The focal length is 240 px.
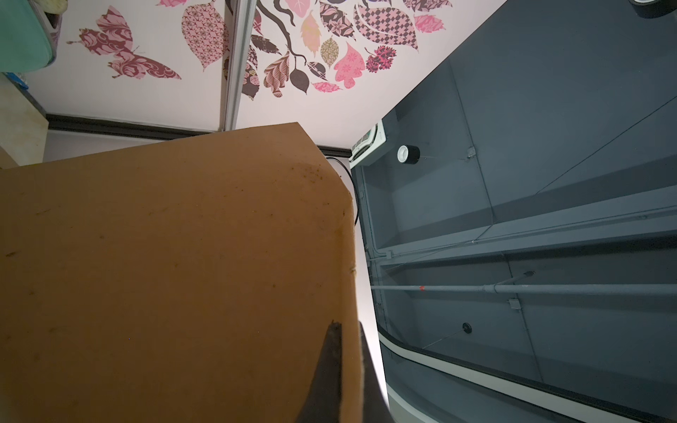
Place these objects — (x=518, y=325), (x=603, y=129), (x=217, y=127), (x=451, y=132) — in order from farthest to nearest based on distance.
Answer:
(x=451, y=132), (x=518, y=325), (x=603, y=129), (x=217, y=127)

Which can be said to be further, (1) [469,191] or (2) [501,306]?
(1) [469,191]

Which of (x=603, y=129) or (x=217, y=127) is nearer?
(x=217, y=127)

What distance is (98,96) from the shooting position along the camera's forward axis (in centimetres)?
60.6

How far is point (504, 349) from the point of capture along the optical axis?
2.386 meters

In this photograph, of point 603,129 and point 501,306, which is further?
point 501,306

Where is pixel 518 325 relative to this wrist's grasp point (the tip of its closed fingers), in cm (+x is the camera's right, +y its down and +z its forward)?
(170.4, 104.5, 217.8)

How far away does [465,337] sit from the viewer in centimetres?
274.2

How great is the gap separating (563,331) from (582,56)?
6.885ft

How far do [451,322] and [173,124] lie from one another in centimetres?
326.7

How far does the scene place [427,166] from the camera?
3.208 metres

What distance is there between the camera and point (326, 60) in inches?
24.26

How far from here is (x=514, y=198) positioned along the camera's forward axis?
2.301 m

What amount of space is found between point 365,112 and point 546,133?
212.8cm

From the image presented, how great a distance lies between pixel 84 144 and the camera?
66.0cm

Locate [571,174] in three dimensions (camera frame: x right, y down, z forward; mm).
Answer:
(1884, -219, 1931)

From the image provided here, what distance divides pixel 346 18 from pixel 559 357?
2.872 meters

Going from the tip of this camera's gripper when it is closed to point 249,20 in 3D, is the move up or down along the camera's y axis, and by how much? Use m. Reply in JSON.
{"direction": "up", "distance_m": 0.384}

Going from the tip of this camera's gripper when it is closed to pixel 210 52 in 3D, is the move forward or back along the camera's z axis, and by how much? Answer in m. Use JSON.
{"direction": "forward", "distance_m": 0.452}

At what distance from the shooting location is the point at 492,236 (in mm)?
2084

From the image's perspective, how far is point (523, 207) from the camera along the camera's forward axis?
223.4 cm

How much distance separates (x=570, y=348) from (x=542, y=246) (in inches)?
34.36

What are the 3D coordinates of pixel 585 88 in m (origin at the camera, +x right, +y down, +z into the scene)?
(1.921, -0.846, 1.856)

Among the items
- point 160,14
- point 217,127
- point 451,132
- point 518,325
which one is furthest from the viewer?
point 451,132

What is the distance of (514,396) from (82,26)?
7.932 ft

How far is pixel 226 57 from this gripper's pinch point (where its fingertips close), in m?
0.661

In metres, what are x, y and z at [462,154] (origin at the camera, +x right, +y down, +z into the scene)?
(1.418, -0.540, 2.773)
